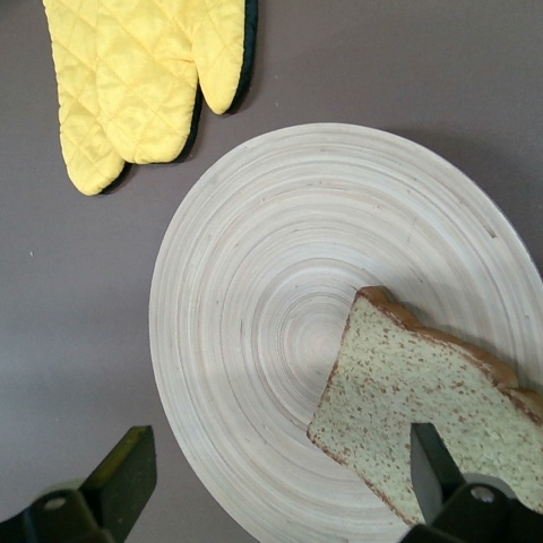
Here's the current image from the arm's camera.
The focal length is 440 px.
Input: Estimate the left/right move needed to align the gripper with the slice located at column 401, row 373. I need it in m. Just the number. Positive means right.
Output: 0.07
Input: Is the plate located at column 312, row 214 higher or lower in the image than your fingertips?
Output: higher
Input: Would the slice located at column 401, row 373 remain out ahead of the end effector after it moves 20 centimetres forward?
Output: nope
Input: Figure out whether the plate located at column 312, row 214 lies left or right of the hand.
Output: right
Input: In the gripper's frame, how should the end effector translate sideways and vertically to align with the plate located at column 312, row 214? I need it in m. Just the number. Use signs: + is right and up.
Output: (0.01, 0.08)
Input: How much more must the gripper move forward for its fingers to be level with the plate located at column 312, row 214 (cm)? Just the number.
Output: 14
